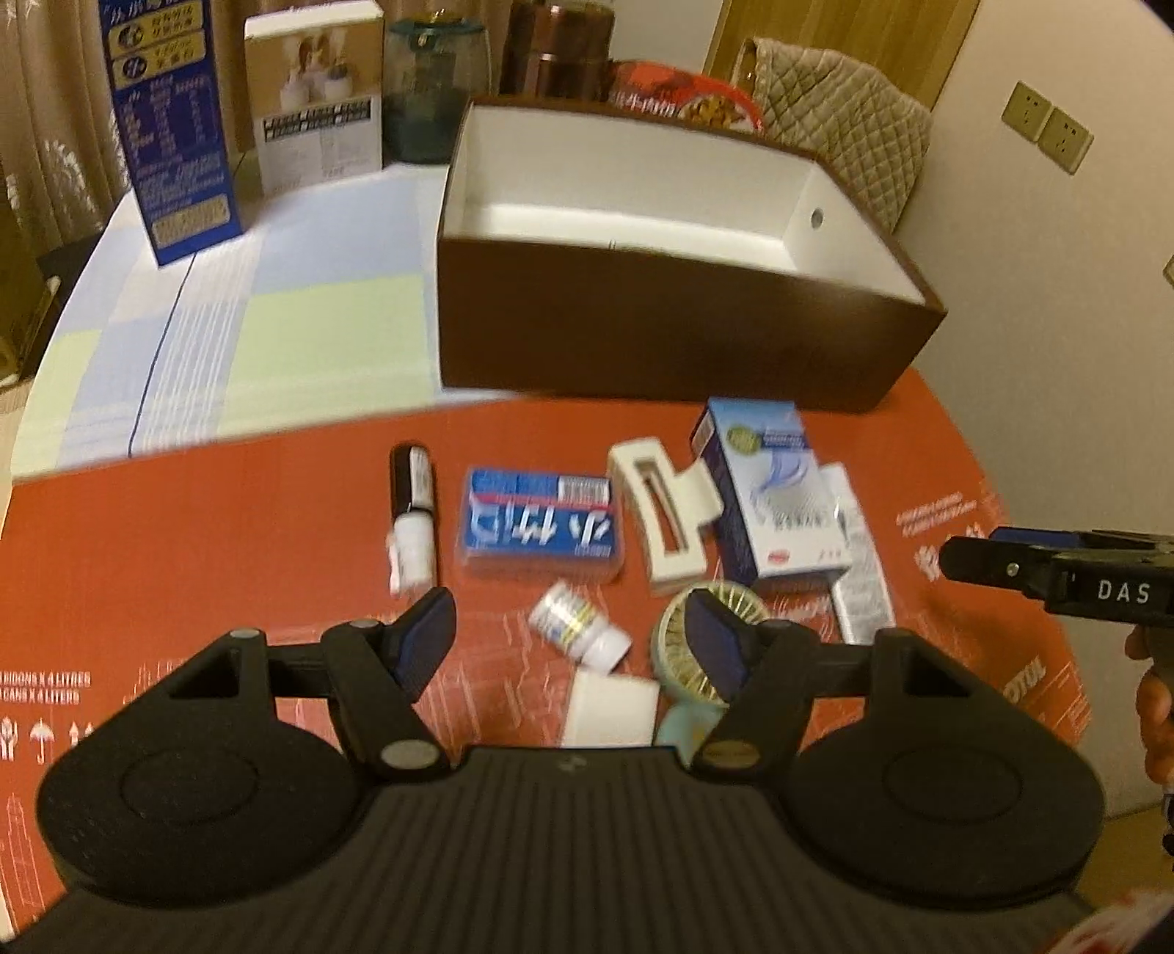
In the image, which direction should the round fan be nudged to increase its distance from the dark-capped tube, right or left? Answer in JSON.
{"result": "right"}
Which side of the dark-capped tube, right or left from the camera's view, can a gripper come in from sideways with no risk of bumping the white block at (611, 709)? Answer in JSON.
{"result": "left"}
For a loop over y counting up from 0 in top-left-origin pixel coordinates, which is reached first, the dark-capped tube or the white block at (611, 709)? Answer in JSON.
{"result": "the dark-capped tube"}
In normalised coordinates running from -1 at the left edge to +1 at the right edge, is the blue-and-white carton at (767, 492)'s horizontal coordinate positive or negative? Answer in JSON.
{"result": "positive"}
